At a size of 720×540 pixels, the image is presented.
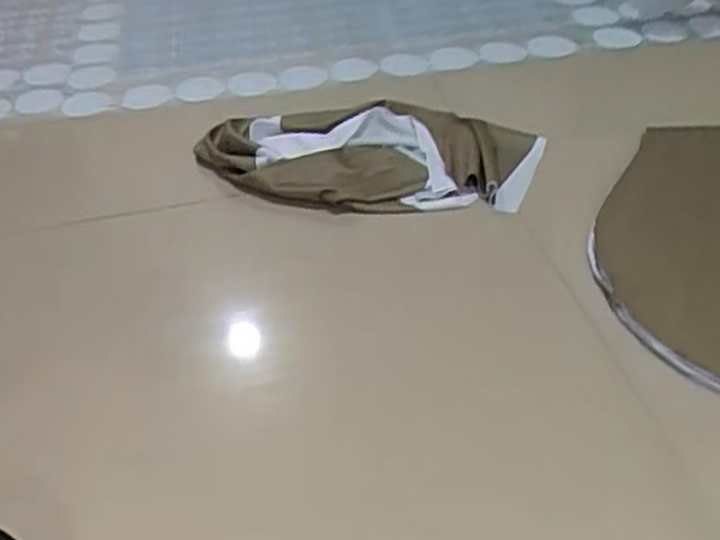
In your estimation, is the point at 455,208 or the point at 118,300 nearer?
the point at 455,208

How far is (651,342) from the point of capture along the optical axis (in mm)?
647

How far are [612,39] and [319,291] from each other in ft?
1.777

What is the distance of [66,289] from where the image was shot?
97.2 cm

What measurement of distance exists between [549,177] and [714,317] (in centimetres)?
23.4

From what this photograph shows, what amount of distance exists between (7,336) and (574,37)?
33.41 inches

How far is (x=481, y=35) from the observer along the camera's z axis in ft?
3.612

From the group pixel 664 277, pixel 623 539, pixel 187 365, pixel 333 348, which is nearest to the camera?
pixel 623 539

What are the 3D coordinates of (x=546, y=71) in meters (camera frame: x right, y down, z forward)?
(0.242, -0.258, 1.035)

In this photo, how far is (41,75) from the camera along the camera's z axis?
3.372 ft

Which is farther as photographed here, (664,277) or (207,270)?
(207,270)

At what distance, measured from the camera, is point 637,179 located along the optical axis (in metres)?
0.778

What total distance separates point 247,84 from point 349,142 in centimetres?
25.1

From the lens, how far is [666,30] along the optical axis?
41.80 inches

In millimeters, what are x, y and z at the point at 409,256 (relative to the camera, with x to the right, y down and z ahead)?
(51, -14, 812)

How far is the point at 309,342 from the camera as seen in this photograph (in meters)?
0.909

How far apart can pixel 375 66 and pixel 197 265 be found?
0.360 m

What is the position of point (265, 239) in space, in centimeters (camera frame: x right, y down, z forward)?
(-10.1, -3.3, 84.8)

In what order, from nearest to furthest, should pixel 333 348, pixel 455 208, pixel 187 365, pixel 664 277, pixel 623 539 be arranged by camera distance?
pixel 623 539, pixel 664 277, pixel 455 208, pixel 333 348, pixel 187 365

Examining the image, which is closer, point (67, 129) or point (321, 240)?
point (321, 240)

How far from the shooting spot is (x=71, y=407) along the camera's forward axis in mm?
1073

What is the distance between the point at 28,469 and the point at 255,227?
534 mm

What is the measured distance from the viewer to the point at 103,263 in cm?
93.1
